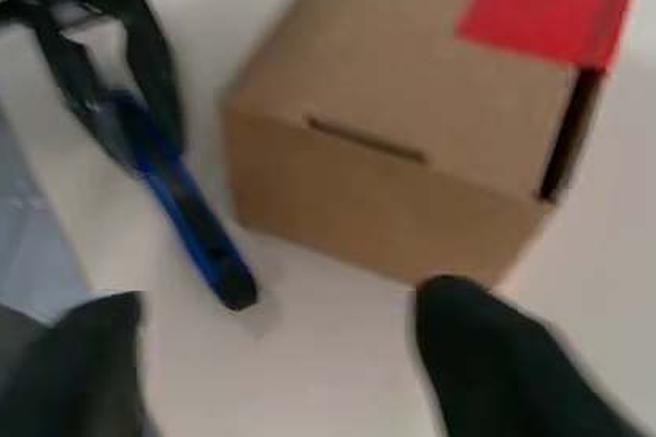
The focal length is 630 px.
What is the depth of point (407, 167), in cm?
16.7
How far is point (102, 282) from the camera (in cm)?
22.5
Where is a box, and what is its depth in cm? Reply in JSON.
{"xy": [407, 118], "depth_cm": 17.1}
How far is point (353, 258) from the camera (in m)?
0.22
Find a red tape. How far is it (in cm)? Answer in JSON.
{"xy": [534, 7], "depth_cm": 18.8}
